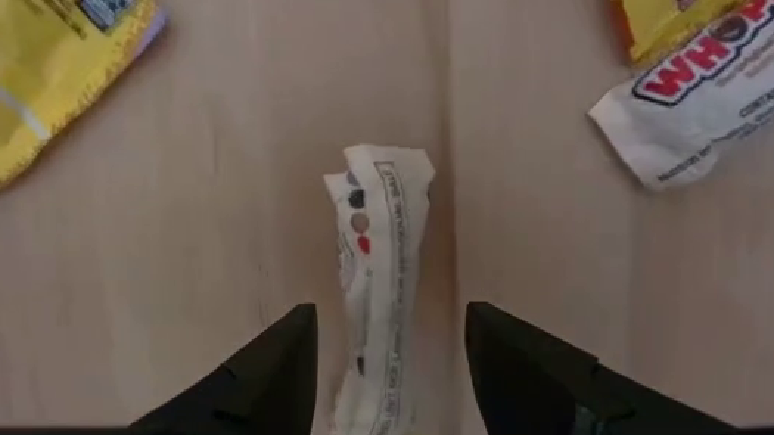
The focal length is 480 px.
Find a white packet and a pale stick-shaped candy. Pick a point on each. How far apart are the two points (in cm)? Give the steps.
White packet: pixel (708, 75), depth ≈ 10.7 cm
Pale stick-shaped candy: pixel (375, 292), depth ≈ 10.9 cm
Offset in the image plane ≈ 9.0 cm
Depth offset = 10.9 - 10.7 = 0.2 cm
Total distance = √(offset in the image plane² + depth offset²) = √(9.0² + 0.2²) = 9.0 cm
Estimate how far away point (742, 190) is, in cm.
12.3
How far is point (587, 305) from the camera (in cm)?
12.8
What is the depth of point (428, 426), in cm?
13.2
